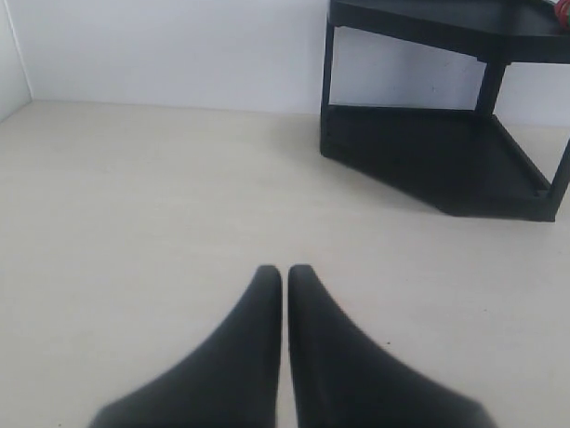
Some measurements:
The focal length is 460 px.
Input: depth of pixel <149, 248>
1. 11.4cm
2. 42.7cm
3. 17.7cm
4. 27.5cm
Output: 2
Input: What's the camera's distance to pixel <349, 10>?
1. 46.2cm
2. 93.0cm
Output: 1
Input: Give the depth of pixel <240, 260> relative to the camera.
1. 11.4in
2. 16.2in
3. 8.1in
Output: 2
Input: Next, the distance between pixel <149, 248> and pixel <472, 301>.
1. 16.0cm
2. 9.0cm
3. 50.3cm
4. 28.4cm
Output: 4
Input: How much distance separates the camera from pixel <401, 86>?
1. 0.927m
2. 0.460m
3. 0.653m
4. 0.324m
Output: 3
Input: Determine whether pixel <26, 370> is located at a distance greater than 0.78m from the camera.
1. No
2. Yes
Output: 1
